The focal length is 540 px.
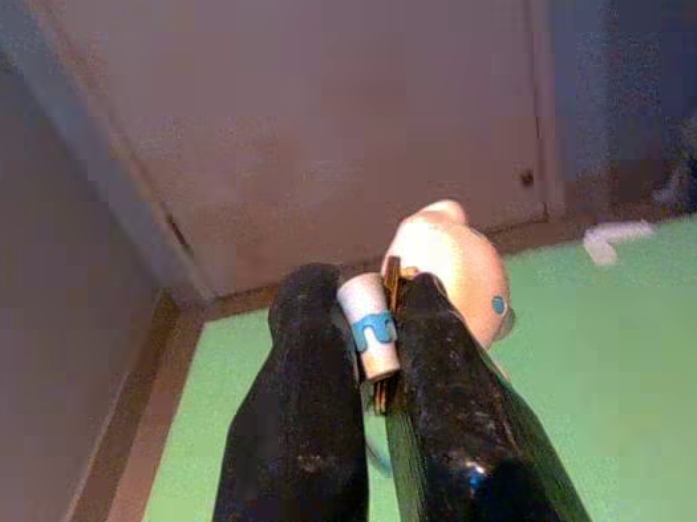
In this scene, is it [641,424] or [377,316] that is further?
[641,424]

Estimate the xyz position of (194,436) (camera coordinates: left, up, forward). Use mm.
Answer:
(117, -132, 399)

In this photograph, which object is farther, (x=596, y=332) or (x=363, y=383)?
(x=596, y=332)

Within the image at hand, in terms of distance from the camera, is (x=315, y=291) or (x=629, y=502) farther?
(x=629, y=502)

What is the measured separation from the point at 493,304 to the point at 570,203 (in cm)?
119.4

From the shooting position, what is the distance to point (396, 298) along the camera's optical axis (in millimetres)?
91

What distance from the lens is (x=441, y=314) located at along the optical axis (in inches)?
3.04

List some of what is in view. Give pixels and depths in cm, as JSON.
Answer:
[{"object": "white cup", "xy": [372, 330], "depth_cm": 8.4}, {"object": "rounded white charm", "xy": [454, 263], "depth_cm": 10.3}]

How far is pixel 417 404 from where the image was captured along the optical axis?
6.6 cm

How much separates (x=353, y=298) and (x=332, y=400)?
0.028m

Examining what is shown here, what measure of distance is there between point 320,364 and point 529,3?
3.512 feet

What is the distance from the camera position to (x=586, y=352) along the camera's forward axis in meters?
0.361

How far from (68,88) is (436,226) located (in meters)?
1.191

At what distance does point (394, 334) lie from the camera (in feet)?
0.270

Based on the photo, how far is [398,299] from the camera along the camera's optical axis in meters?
0.089

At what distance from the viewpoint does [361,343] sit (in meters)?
0.083

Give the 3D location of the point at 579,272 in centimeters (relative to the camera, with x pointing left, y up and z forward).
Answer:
(-17.7, -0.9, 42.0)

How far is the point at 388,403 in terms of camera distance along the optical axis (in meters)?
0.081
